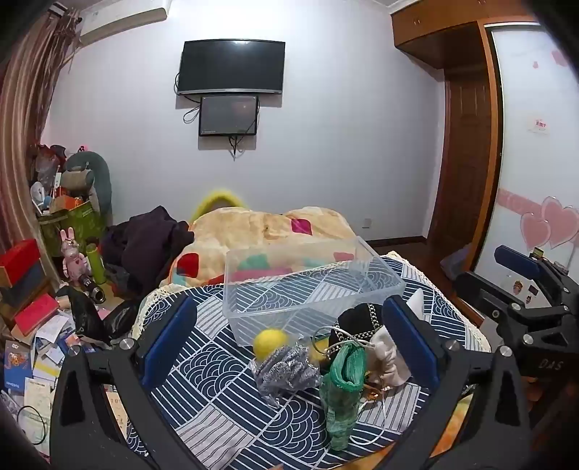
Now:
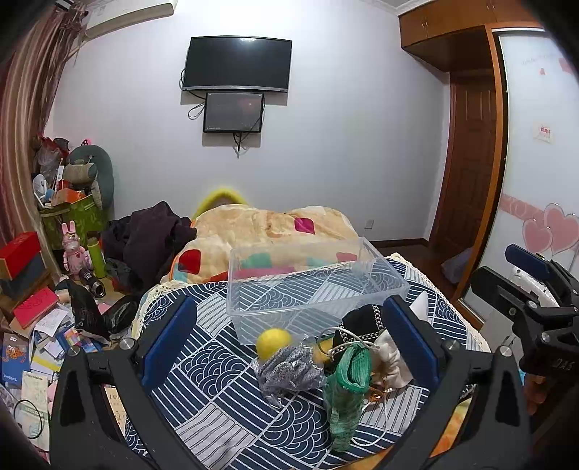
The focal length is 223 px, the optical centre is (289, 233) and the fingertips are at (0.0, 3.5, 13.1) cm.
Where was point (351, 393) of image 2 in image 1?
[346, 392]
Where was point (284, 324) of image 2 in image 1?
[281, 324]
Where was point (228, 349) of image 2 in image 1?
[226, 351]
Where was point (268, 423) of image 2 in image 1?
[266, 423]
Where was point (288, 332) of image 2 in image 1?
[285, 332]
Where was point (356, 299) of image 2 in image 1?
[353, 298]
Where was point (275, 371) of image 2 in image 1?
[272, 371]
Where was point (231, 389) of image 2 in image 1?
[229, 390]
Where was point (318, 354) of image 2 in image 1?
[314, 353]
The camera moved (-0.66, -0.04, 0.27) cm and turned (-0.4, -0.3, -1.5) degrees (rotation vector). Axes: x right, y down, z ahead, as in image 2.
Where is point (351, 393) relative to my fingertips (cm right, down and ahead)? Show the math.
Match in image 1: (346, 392)
Lens distortion: too large to triangulate
Estimated depth ≈ 13.4 cm
Right of the camera ≈ 4.7 cm
Down from the camera ≈ 12.3 cm
From the fingertips = (right, down, depth) − fingertips = (4.7, 12.3, 13.4) − (0.0, 3.5, 13.1) = (4.7, 8.8, 0.3) cm
Would closing now pinch that exact spot? no
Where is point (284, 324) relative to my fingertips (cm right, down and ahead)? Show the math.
Match in image 1: (281, 324)
Lens distortion: small
Without the rotation = (281, 324) rotated by (0.4, 0.3, 1.5) degrees = (280, 322)
Disparity in x = 280 − 284 = -4 px, too small to triangulate
Estimated depth ≈ 26.8 cm
Right of the camera ≈ -0.7 cm
Down from the camera ≈ 11.6 cm
From the fingertips = (right, down, depth) − fingertips = (-0.7, 11.6, 26.8) − (0.0, 3.5, 13.1) = (-0.7, 8.1, 13.7) cm
Would closing now pinch that exact spot? no
